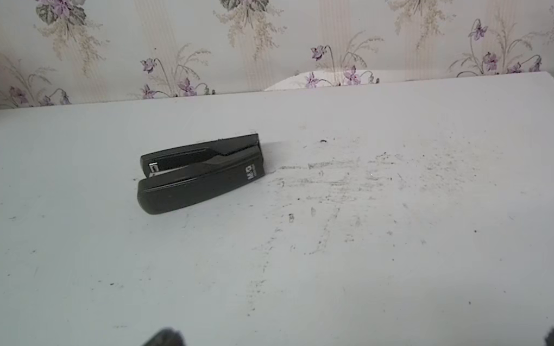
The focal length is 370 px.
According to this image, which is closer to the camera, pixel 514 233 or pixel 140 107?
pixel 514 233

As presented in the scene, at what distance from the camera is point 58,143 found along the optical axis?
467 millimetres

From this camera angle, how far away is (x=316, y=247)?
0.27m

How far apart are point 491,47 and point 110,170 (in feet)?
1.49

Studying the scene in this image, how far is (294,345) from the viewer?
221mm

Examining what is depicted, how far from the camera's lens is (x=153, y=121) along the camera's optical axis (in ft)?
1.54

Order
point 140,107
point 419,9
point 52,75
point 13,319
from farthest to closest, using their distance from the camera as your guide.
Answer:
point 52,75, point 140,107, point 419,9, point 13,319

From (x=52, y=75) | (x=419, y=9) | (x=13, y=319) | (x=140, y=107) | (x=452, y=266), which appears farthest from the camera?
(x=52, y=75)

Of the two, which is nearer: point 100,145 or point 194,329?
point 194,329

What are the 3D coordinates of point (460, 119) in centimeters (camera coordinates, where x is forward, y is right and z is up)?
(35.2, 19.4, 5.2)

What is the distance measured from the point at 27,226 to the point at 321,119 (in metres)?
0.27

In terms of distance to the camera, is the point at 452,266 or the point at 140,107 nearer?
the point at 452,266

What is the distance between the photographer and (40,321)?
27.7 cm

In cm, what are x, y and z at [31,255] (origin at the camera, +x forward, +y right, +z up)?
(32.8, -18.0, -5.6)

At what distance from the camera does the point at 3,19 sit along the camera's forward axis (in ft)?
1.77

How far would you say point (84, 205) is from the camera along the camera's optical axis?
0.36m

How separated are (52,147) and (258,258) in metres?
0.31

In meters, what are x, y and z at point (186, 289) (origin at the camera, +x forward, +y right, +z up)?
(0.268, -0.057, -0.071)

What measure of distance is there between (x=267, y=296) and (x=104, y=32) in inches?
16.69

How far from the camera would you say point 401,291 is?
0.746 feet

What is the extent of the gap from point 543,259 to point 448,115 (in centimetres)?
18.5

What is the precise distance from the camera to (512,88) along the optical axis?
0.38 meters

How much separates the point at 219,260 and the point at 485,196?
0.683 feet
